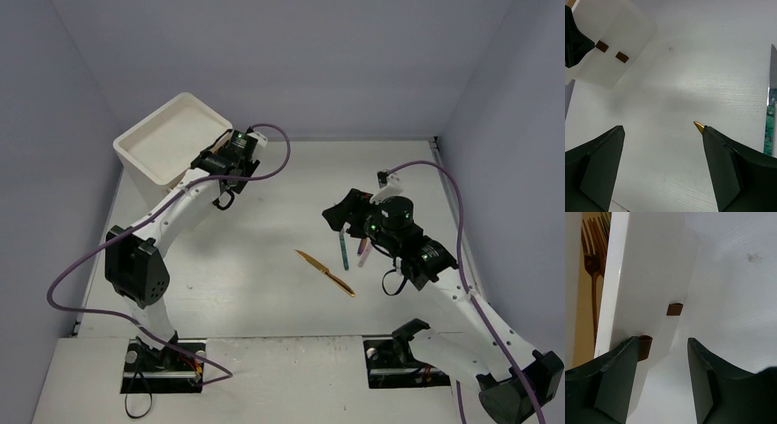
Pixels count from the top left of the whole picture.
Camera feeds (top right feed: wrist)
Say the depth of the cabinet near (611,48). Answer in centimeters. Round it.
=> 48 cm
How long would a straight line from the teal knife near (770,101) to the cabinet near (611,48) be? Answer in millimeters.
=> 408 mm
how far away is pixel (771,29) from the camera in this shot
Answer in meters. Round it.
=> 0.34 m
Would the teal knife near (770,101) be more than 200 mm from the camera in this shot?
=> yes
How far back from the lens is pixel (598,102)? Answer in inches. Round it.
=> 24 in
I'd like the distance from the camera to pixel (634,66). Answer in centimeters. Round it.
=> 54 cm
